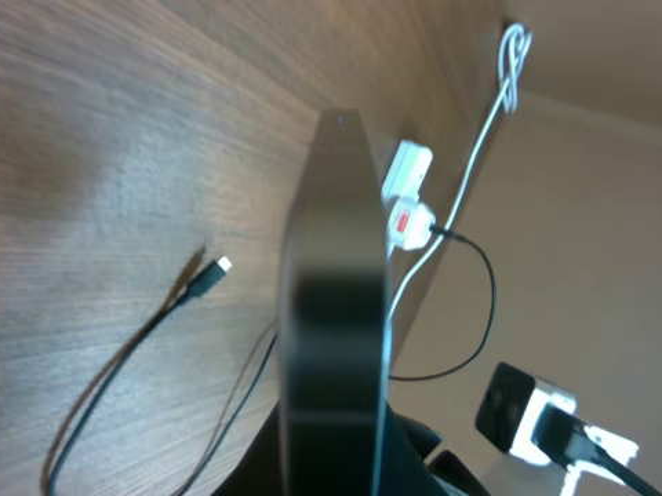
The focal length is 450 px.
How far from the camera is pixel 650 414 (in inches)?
27.33

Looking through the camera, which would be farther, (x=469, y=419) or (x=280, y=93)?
(x=469, y=419)

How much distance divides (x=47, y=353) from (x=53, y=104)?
11.8cm

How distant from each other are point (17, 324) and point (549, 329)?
774 millimetres

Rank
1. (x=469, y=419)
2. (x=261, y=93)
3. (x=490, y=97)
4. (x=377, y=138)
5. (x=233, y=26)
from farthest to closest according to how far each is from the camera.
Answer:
(x=469, y=419)
(x=490, y=97)
(x=377, y=138)
(x=261, y=93)
(x=233, y=26)

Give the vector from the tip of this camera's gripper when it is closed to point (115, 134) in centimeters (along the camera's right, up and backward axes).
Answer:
(-9.6, 8.4, -10.3)

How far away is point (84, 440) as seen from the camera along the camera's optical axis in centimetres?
25.8

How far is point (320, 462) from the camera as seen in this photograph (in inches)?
2.30

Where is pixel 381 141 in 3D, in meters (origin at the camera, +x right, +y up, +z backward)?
(0.048, 0.102, -0.425)

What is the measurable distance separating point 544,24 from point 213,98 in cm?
51.3

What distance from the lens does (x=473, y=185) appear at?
32.39 inches

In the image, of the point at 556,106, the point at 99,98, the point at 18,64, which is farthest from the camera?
the point at 556,106

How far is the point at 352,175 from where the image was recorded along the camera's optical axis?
0.068 meters

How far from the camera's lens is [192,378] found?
32.3cm

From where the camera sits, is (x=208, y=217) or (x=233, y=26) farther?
(x=208, y=217)

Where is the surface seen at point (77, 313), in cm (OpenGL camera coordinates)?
(-12.4, -3.2, -22.0)

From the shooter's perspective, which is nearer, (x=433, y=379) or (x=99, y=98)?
(x=99, y=98)

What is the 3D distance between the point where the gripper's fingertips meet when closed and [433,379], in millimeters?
814

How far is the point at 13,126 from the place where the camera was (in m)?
0.164

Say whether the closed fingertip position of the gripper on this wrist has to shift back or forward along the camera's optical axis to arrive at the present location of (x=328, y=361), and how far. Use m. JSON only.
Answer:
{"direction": "back", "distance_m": 0.041}

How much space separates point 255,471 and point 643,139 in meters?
0.856

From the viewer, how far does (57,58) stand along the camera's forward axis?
0.167 metres

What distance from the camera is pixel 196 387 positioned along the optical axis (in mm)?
333

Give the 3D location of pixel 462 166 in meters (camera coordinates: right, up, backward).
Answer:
(0.209, 0.130, -0.705)

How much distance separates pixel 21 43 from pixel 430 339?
809 millimetres

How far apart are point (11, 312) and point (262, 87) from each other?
172mm

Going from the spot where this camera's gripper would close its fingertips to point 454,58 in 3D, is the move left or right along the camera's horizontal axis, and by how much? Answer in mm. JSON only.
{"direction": "right", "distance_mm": 137}
